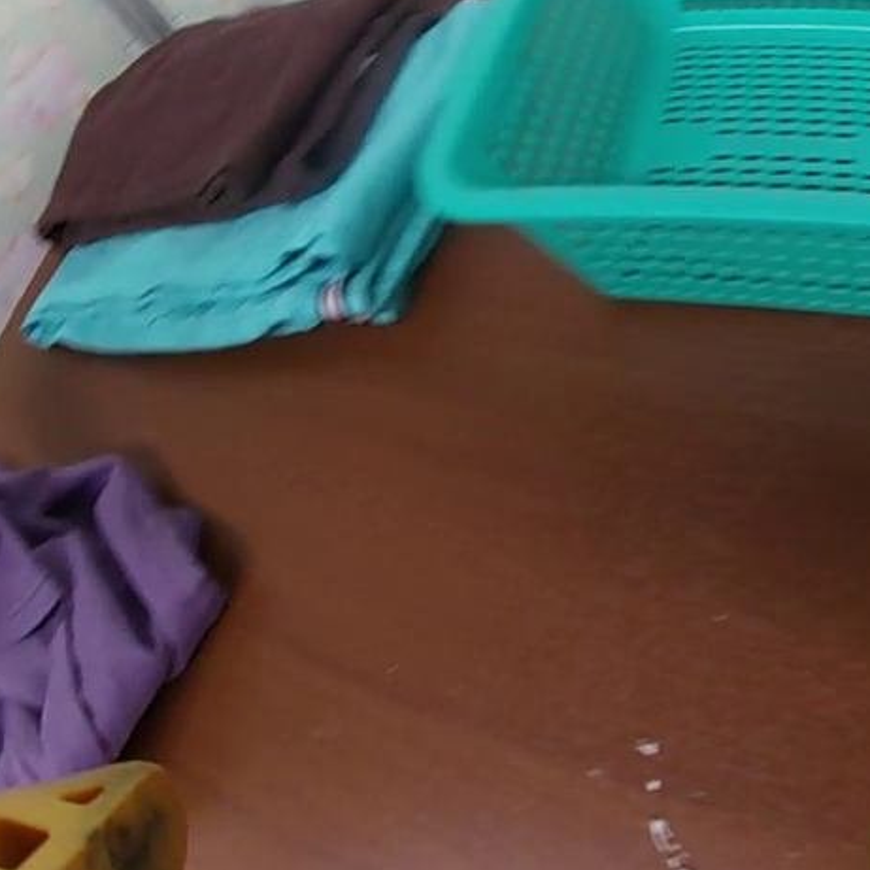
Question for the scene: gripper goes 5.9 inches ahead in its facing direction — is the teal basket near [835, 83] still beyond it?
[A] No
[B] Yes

B

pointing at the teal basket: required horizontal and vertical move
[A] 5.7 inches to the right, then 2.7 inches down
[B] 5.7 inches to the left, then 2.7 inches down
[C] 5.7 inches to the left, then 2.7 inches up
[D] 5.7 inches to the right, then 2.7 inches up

D

